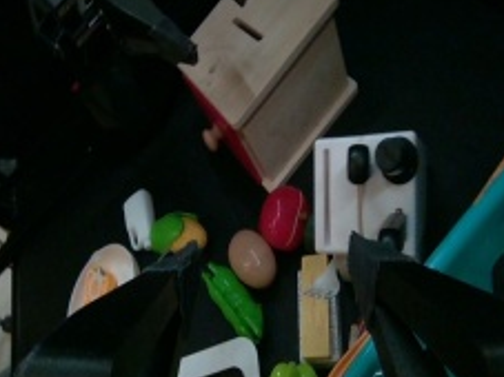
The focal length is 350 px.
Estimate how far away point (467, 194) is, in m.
0.324
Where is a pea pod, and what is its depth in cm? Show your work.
Pixel: (232, 296)
Edge pixels: (207, 267), (260, 335)
Size in pixels = sqrt((260 - 207)^2 + (335 - 267)^2) = 86 px
Real size ≈ 8.6 cm
Depth = focal length * real size / size in pixels = 350 * 8.6 / 86 = 35.0 cm
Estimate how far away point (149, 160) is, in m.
0.557
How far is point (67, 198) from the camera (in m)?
0.622
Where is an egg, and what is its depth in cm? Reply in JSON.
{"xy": [252, 258], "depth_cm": 36.5}
